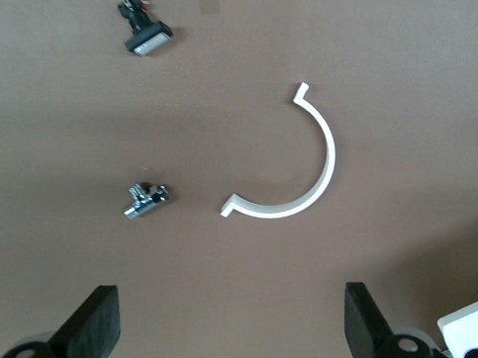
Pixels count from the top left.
* **claw tip to the small metal fitting seen at <148, 197> distance:** 0.348m
